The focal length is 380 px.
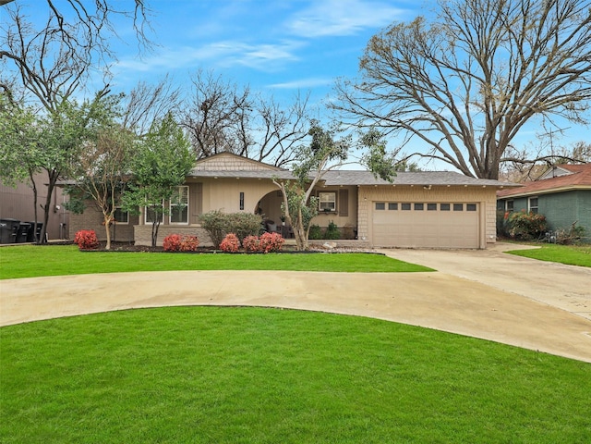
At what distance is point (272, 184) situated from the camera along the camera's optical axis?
15438mm

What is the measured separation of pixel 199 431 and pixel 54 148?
48.6 ft

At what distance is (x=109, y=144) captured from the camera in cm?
1330

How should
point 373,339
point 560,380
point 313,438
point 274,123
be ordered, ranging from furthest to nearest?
point 274,123 → point 373,339 → point 560,380 → point 313,438

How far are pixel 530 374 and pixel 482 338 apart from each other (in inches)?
36.3

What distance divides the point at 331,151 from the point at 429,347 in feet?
35.7

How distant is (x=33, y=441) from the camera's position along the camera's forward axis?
2.19 metres

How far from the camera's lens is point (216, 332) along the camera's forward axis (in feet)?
13.5

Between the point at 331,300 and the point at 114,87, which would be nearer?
the point at 331,300

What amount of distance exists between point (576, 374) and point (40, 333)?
17.1 ft

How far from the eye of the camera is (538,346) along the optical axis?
3832 mm

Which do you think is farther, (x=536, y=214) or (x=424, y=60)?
(x=424, y=60)

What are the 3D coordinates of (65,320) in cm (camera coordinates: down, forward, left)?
(119, 458, 279)

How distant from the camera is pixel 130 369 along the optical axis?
3172 mm

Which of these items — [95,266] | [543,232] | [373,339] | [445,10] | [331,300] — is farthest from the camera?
[445,10]

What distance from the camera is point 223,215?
44.5 ft

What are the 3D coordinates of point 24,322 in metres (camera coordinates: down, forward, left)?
(1.19, 4.49, 3.22)

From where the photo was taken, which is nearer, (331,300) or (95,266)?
(331,300)

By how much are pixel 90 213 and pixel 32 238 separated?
9.93 ft

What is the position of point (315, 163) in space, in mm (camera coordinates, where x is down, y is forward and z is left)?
(-2169, 13961, -734)

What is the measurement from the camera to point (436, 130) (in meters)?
28.4

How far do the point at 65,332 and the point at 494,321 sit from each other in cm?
506

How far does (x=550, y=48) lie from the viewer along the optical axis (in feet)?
72.8
